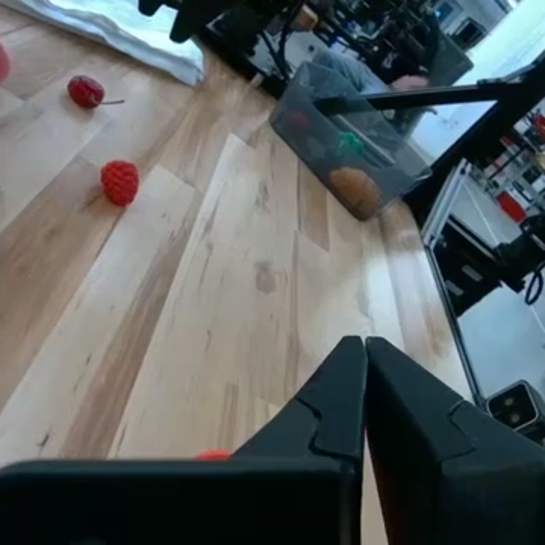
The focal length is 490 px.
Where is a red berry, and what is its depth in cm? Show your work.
Pixel: (120, 173)
Edge pixels: (120, 161), (120, 205)
Size in pixels = 205 - 161 = 44 px
True size ≈ 2.8 cm
Distance = focal length * true size / size in pixels = 490 * 2.8 / 44 = 31.2 cm
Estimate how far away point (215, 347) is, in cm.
29.1
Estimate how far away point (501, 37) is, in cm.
396.0
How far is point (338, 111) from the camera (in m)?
0.651
